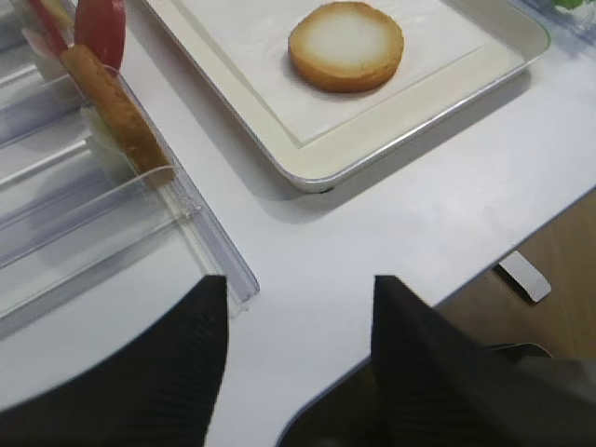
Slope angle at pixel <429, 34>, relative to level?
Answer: 1°
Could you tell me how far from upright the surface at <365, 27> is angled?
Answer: 89°
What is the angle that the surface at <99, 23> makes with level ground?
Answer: 42°
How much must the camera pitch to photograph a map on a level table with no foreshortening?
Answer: 28°
